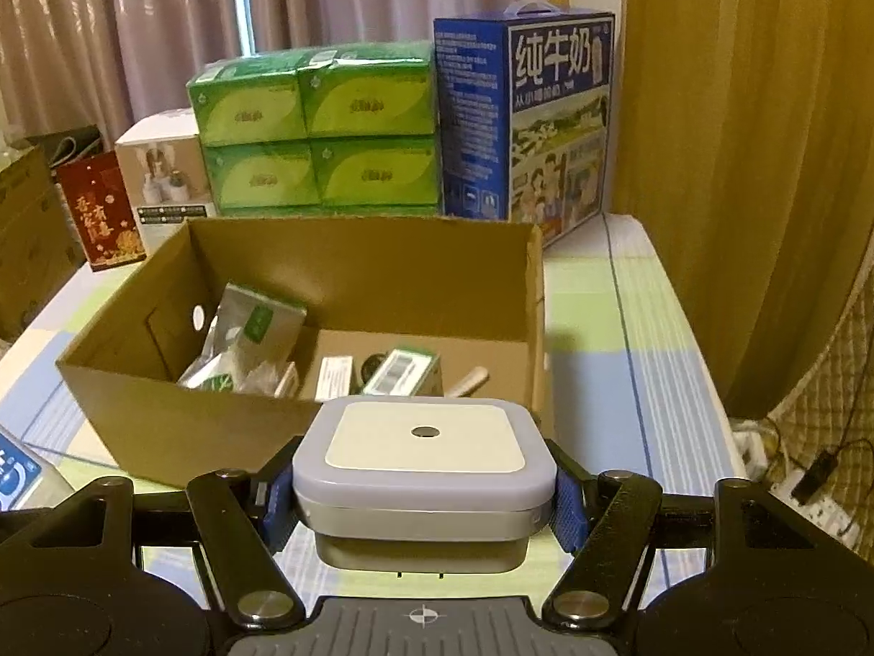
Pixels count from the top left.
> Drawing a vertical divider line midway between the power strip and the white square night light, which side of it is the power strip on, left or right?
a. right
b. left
a.
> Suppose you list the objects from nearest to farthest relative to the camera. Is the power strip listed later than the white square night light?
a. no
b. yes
b.
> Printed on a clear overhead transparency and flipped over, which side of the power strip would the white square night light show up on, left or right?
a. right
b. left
a.
